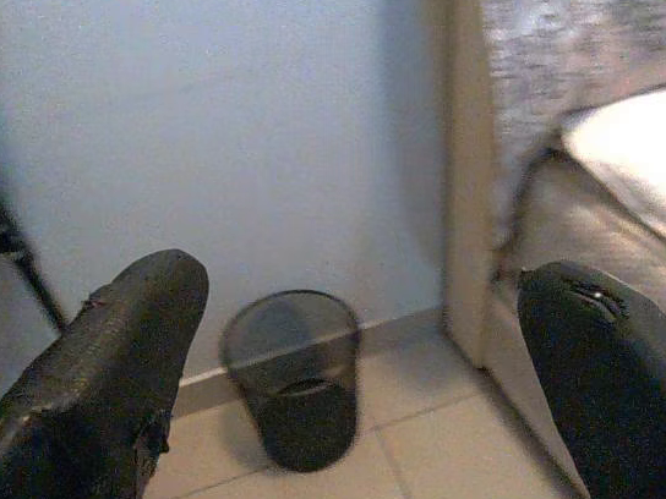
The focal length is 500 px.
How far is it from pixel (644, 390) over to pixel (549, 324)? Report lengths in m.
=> approximately 0.024 meters
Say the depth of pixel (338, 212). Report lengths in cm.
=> approximately 94.1 centimeters
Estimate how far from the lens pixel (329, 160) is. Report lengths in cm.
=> approximately 88.5 centimeters
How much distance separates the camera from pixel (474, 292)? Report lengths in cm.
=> approximately 93.9 centimeters
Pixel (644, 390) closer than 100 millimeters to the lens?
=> yes
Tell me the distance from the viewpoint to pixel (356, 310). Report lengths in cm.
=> approximately 108.9 centimeters
